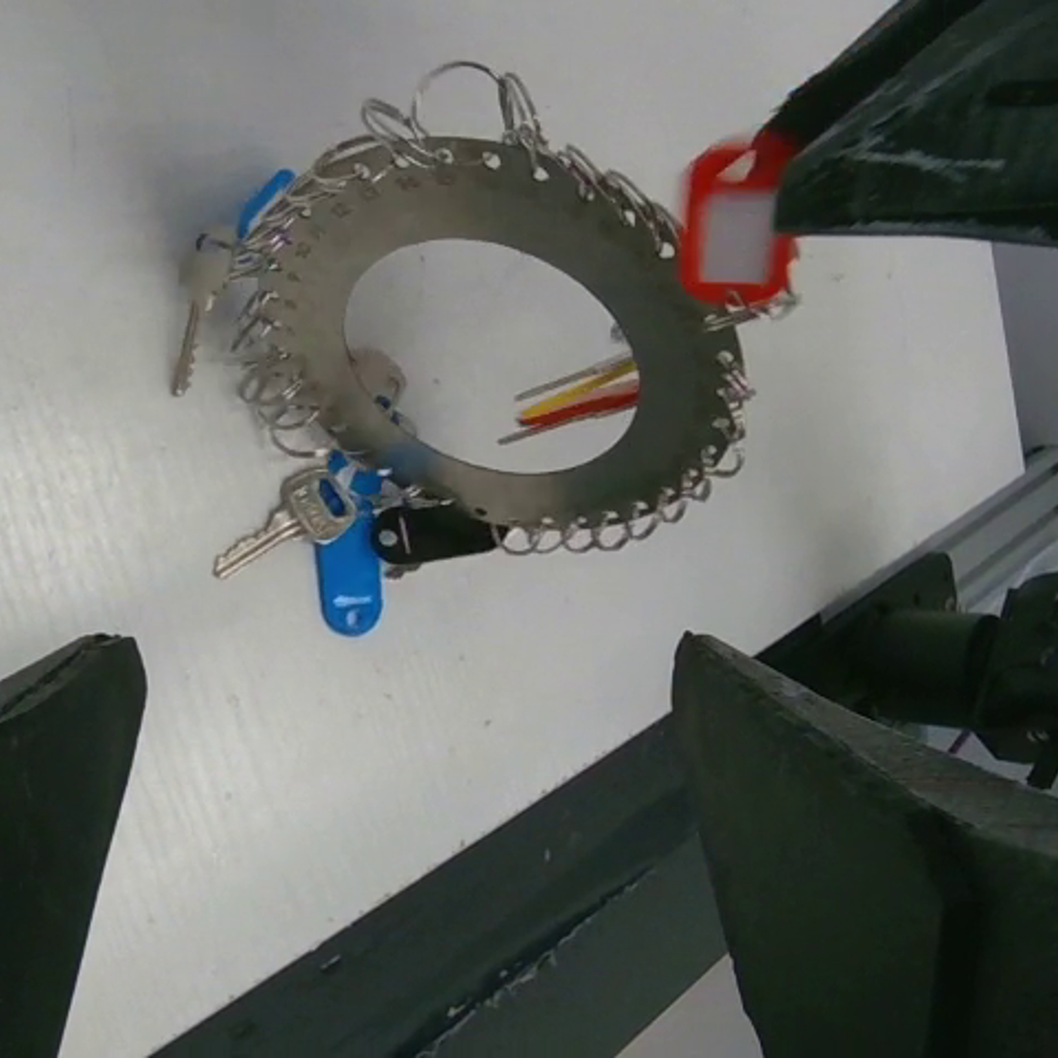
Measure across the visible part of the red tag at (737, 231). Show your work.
True size ≈ 3.1 cm
Edge pixels: (736, 303), (740, 142)
Size in the image = √((740 − 736)² + (303 − 142)²) = 161 px
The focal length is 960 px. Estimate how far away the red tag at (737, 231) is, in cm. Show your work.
Depth = focal length × true size ÷ size in the image = 960 × 3.1 ÷ 161 = 18.5 cm
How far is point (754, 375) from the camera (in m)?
0.477
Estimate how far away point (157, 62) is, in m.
0.303
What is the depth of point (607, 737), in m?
0.412
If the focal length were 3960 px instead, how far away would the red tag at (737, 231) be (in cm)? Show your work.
Depth = focal length × true size ÷ size in the image = 3960 × 3.1 ÷ 161 = 76.2 cm
